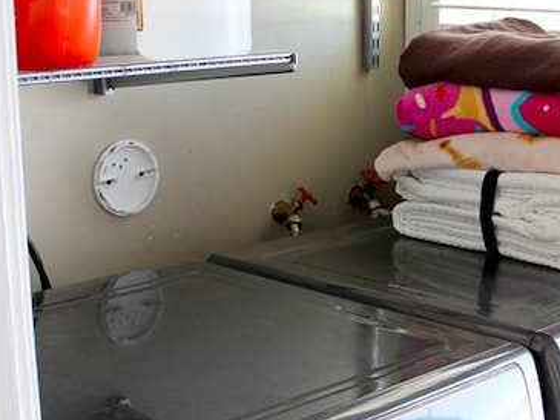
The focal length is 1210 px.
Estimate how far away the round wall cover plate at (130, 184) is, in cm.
194.8
